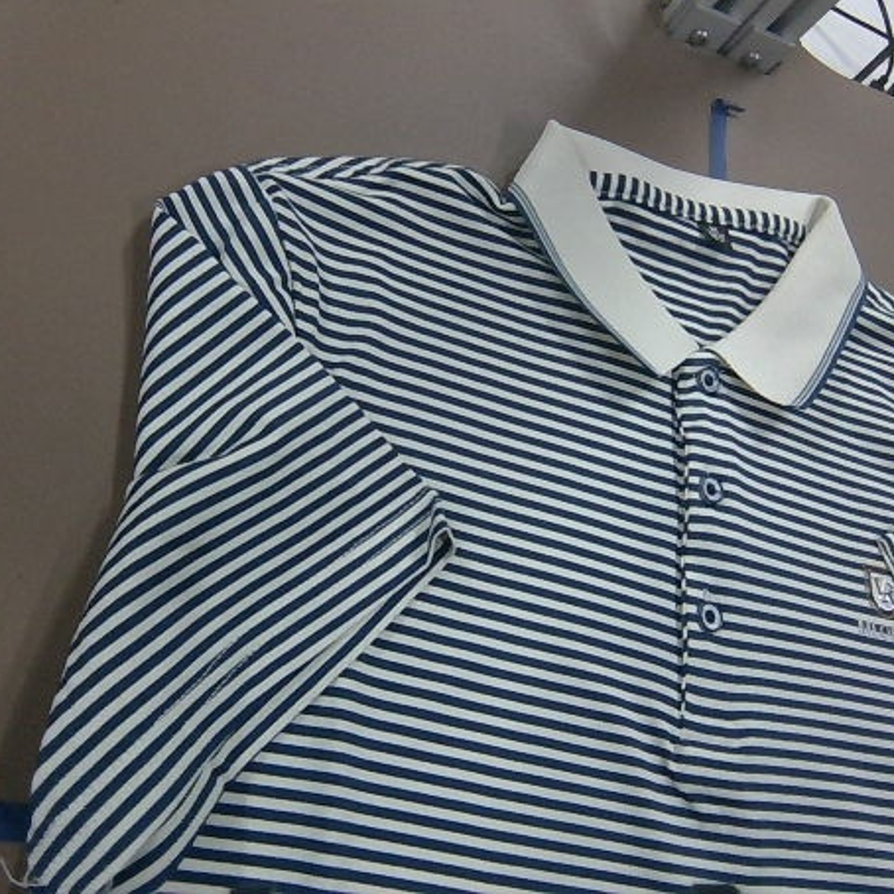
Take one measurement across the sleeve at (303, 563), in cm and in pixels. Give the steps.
Real size ≈ 10.0 cm
Endpoints: (116, 524), (419, 588)
Size in pixels = √((419 − 116)² + (588 − 524)²) = 310 px
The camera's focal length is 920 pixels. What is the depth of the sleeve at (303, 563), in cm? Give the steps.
Depth = focal length × real size ÷ size in pixels = 920 × 10.0 ÷ 310 = 29.7 cm
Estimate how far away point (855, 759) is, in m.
0.357
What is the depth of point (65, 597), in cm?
27.3
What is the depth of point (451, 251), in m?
0.366
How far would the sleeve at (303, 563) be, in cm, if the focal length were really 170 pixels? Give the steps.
Depth = focal length × real size ÷ size in pixels = 170 × 10.0 ÷ 310 = 5.5 cm
